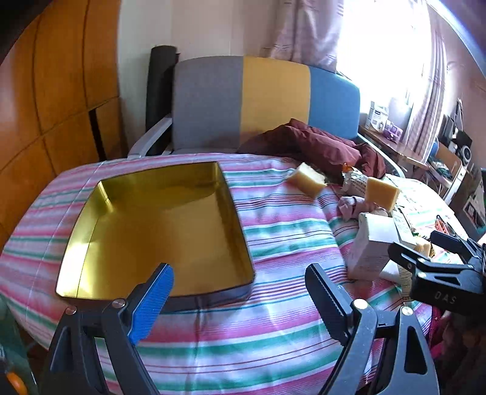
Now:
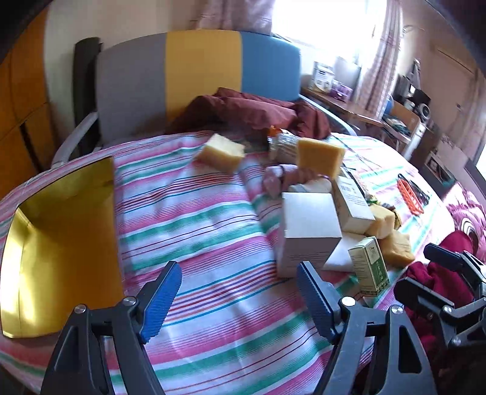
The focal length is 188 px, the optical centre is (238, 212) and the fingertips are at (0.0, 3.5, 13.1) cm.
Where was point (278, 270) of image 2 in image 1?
[350, 273]
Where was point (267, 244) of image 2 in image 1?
[340, 254]
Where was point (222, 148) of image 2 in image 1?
[310, 176]
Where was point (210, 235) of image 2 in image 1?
[303, 240]
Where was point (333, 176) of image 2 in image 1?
[389, 210]
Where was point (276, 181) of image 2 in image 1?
[349, 208]
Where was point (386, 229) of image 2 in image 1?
[423, 254]
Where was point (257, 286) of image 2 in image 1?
[335, 281]
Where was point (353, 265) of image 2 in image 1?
[399, 275]
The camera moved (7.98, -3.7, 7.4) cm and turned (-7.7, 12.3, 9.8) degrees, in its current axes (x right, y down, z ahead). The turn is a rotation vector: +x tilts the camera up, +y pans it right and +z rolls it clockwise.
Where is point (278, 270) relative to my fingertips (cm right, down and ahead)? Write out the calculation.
In image 1: (350, 273)
Lens distortion: too large to triangulate
Depth ~ 20.2 cm
Right of the camera ~ 4.5 cm
Down from the camera ~ 6.6 cm
From the fingertips = (right, down, depth) - fingertips = (4.5, 6.6, 20.2) - (0.0, 3.5, 13.1) = (4.5, 3.1, 7.1) cm
Would closing now pinch that exact spot? no
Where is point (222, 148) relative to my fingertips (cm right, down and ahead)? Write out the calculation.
In image 1: (310, 176)
Lens distortion: too large to triangulate
Depth ~ 31.0 cm
Right of the camera ~ -2.9 cm
Down from the camera ~ -11.0 cm
From the fingertips = (right, down, depth) - fingertips = (-2.9, -11.0, 31.0) - (0.0, 3.5, 13.1) = (-2.9, -14.5, 17.9) cm
Would closing now pinch that exact spot? no
